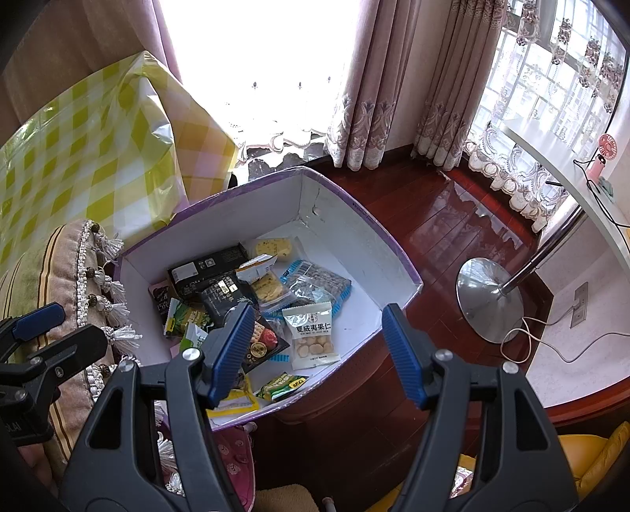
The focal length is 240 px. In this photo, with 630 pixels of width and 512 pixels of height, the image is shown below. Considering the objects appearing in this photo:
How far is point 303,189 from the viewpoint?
37.5 cm

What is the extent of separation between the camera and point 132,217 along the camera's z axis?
23.5 cm

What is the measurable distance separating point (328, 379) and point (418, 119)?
4.950 feet

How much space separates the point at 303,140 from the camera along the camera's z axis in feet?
3.711

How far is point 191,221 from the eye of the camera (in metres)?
0.295

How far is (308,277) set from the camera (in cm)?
35.1

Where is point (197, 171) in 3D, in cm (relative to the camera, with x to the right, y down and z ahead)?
(-25.4, -15.7, 45.0)

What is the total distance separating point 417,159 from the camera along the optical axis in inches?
59.16

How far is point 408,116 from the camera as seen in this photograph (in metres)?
1.168

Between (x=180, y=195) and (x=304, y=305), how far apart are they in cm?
22.1

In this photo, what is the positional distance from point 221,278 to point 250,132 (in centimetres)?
86.7

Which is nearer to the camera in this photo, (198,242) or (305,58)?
(198,242)

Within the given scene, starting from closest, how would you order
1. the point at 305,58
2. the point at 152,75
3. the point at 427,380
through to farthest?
the point at 427,380 → the point at 152,75 → the point at 305,58

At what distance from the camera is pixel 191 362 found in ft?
0.230

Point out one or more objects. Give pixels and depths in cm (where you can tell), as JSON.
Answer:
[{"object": "red wood floor", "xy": [452, 220], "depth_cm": 126.7}, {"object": "purple-edged box", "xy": [354, 252], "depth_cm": 35.2}, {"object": "white nut pouch", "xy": [312, 335], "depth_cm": 29.8}, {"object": "small green sachet", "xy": [282, 384], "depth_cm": 24.1}, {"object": "black box", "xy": [208, 268], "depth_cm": 33.0}, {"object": "clear blue-edged bag", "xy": [319, 282]}]

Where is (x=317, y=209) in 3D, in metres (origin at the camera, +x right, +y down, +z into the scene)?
(0.000, -0.059, 0.385)

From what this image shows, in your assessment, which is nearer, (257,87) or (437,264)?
(257,87)

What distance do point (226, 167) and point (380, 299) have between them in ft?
1.408
